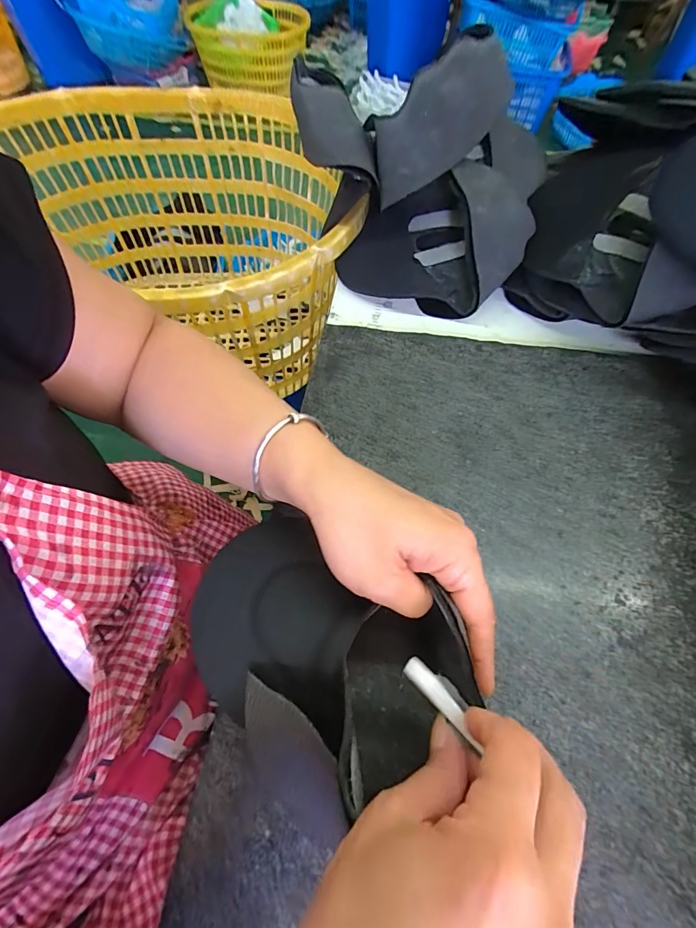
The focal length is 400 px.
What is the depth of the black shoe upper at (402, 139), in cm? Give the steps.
Edge pixels: (297, 127), (512, 90)
Real span: about 23.5 cm
Span in pixels = sqrt((512 - 297)^2 + (127 - 90)^2) = 218 px
Distance from the camera = focal length * real span / span in pixels = 400 * 23.5 / 218 = 43.1 cm
